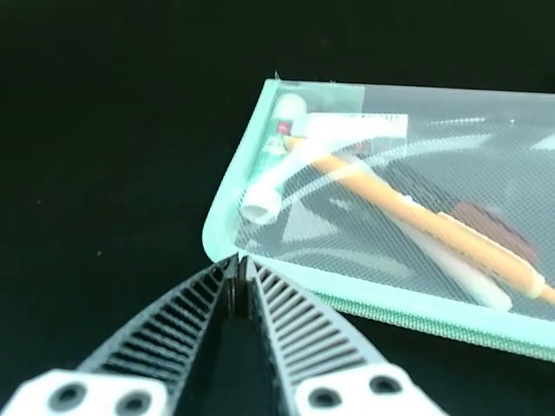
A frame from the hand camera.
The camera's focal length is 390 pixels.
- From this vantage point, how far off is point <204, 120>? Answer in a sentence.
- From the lens, point <204, 120> is about 27.1 centimeters away.
- Please tell me the depth of point <368, 207> as seen from the camera. Answer in a sentence.
- Point <368, 207> is at a depth of 21.0 centimeters.
- How far does point <233, 292> lie from the point of view of this shot? Answer in a sentence.
- The distance between the lens and point <233, 292> is 12.8 centimeters.
- How far is point <9, 175> from where the picture was taken? Answer in a sentence.
- Point <9, 175> lies at roughly 27.4 centimeters from the camera.
- How far away from the viewer does point <375, 104> sit? Answer in a sentence.
- The distance from the camera to point <375, 104> is 25.0 centimeters.
- I want the one farther from the camera, point <235, 339> or point <360, 146>. Answer in a sentence.
- From the camera's viewpoint, the farther of point <235, 339> and point <360, 146> is point <360, 146>.
